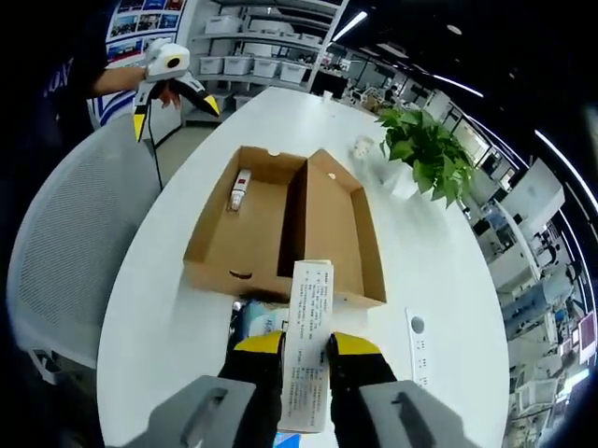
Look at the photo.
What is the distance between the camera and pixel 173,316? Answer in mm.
232 mm.

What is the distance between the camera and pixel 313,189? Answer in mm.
354 mm.

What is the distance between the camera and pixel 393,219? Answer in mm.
528 mm.

